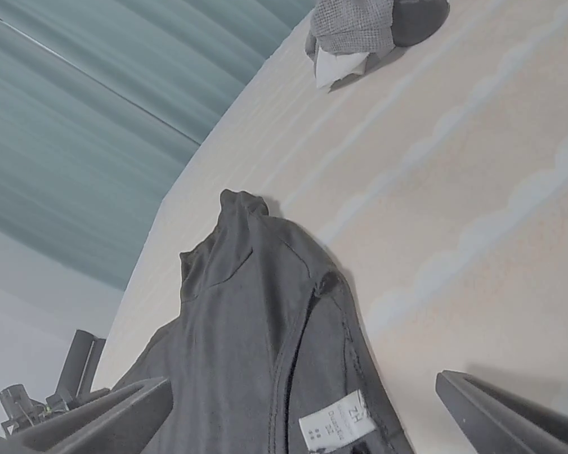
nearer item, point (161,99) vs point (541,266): Point (541,266)
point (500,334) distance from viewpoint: 8.8 centimetres
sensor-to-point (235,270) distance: 28.9 centimetres
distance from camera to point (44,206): 170.8 centimetres
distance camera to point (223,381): 20.7 centimetres
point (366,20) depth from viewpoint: 22.2 centimetres
